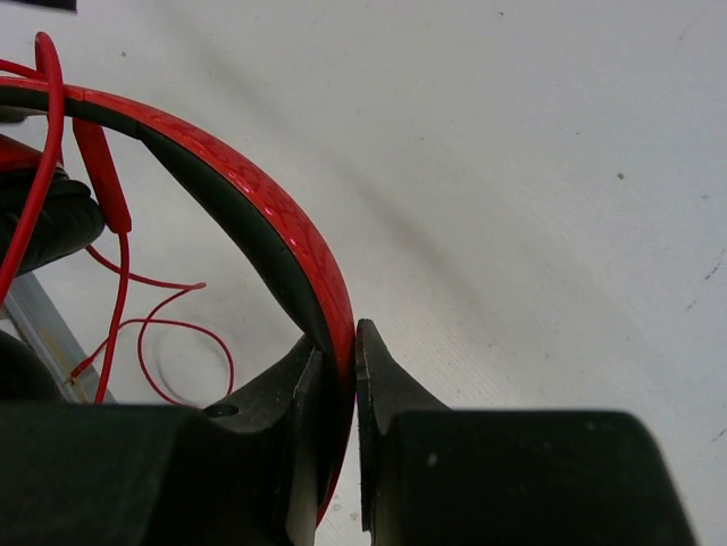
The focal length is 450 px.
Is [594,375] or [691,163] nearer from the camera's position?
[594,375]

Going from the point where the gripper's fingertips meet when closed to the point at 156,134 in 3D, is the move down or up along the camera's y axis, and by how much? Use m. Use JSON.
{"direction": "up", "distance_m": 0.053}

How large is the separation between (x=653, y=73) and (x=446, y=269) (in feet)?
0.920

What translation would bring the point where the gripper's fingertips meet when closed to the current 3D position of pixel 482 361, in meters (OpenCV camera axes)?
(0.107, 0.052, 0.228)

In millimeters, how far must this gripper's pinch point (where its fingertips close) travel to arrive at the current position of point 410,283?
254

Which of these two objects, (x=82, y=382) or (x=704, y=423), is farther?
(x=82, y=382)

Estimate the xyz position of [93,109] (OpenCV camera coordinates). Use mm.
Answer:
(-71, -45, 116)

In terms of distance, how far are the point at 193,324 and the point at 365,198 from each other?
197 mm

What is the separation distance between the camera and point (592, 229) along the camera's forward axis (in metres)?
0.395

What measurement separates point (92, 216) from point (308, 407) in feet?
0.351

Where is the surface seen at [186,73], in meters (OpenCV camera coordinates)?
(-0.190, -0.222, 0.474)

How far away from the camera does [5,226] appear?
12.1 centimetres

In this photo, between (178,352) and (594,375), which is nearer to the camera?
(594,375)

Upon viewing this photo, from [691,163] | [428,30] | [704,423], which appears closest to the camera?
[704,423]

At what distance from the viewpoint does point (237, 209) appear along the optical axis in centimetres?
11.1

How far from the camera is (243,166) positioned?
0.113 meters

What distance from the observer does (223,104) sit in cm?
46.1

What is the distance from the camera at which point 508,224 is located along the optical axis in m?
0.403

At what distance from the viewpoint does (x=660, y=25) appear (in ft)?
1.428

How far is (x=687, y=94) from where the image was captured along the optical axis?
0.416 m

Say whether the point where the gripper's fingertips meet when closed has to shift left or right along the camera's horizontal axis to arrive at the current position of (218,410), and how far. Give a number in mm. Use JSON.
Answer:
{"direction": "left", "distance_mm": 19}

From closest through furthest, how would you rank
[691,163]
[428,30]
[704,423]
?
[704,423]
[691,163]
[428,30]

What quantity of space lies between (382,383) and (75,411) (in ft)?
0.210

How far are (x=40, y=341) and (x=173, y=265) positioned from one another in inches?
5.66

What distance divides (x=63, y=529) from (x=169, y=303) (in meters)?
0.417

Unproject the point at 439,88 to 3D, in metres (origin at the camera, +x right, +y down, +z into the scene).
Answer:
(0.075, -0.191, 0.442)

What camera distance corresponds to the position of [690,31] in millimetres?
431
